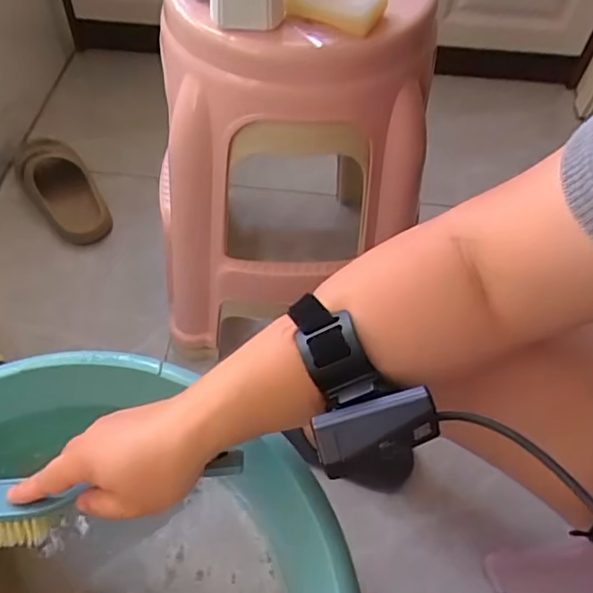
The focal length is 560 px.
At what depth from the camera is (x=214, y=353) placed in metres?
0.892

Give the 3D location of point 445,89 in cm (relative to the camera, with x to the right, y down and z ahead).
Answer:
(37.0, -51.7, 145.1)

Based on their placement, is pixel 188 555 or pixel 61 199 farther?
pixel 61 199

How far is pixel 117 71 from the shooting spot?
1527mm

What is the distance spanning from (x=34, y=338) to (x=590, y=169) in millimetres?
844

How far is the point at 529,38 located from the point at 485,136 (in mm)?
230

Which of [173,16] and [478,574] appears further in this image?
[478,574]

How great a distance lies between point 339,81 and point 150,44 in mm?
1171

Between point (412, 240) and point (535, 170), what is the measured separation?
0.076m

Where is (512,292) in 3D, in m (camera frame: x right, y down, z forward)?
(0.123, -0.002, 0.331)

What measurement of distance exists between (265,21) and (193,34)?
0.241 ft

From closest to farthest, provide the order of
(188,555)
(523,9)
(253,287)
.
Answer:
(188,555) < (253,287) < (523,9)

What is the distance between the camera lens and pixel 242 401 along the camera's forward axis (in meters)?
0.332

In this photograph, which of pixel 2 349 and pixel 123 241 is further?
pixel 123 241

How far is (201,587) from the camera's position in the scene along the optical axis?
417mm

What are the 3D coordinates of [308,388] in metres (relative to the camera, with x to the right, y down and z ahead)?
(0.006, 0.055, 0.335)

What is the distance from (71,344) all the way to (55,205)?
0.342m

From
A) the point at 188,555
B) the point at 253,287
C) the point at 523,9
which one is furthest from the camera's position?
the point at 523,9

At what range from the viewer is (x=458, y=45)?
4.574 ft

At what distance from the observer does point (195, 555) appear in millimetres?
428

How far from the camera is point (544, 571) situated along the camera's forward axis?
655mm

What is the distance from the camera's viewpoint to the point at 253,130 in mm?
586

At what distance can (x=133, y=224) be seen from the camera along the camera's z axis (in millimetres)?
1143
